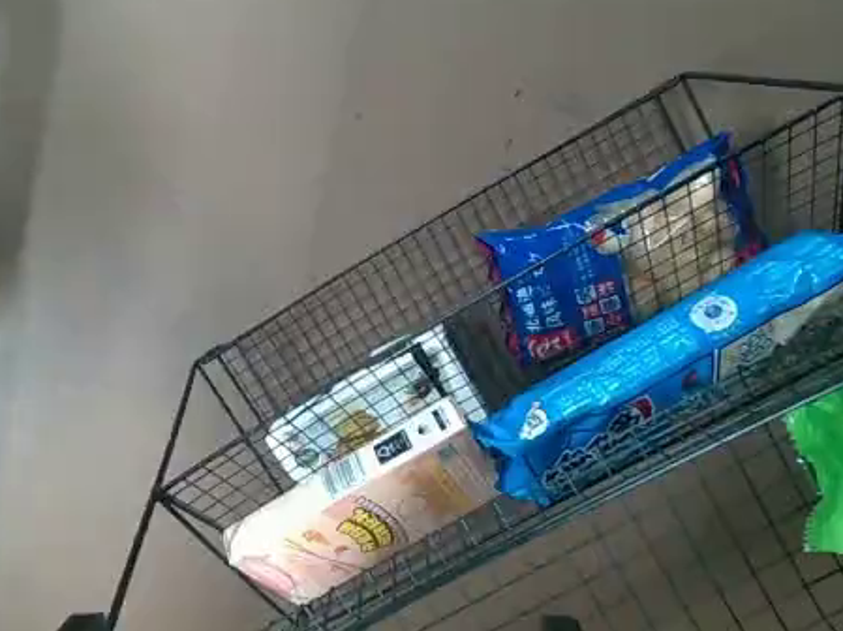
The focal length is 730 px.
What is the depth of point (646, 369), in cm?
38.0
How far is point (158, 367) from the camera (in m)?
0.606
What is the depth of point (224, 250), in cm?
58.4
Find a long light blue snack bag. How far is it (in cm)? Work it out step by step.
Location: (560, 429)
Opposite edges: (665, 312), (710, 385)
Apparent size = √((710 - 665)² + (385 - 312)²) = 86 px
Physical size ≈ 4.6 cm
Distance from the camera = focal length · physical size / apparent size = 730 · 4.6 / 86 = 39.0 cm
